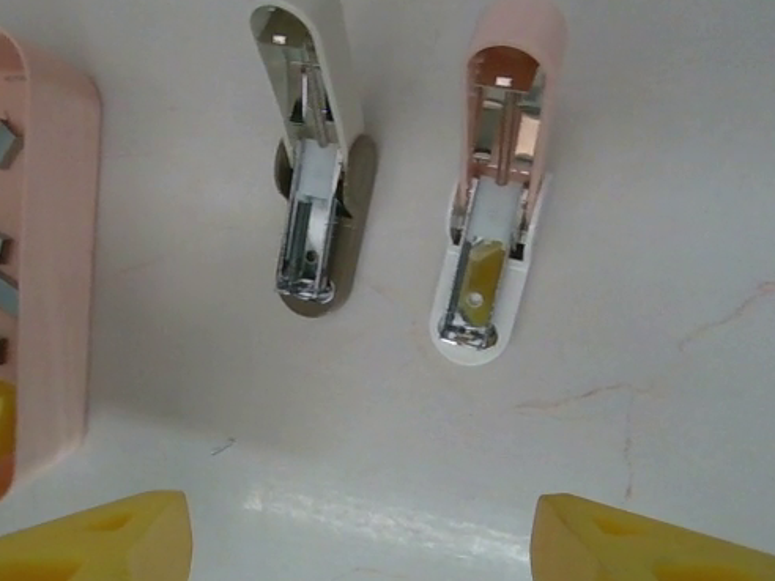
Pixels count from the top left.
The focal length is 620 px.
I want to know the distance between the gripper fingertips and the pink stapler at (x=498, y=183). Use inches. 4.7 in.
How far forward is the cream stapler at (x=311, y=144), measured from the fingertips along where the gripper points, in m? 0.128 m.
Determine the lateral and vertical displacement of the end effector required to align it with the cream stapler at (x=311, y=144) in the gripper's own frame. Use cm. Left 1.6 cm, up 2.9 cm.
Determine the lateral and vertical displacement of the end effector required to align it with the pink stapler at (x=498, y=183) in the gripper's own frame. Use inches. Right 1.6 in, up 0.8 in.
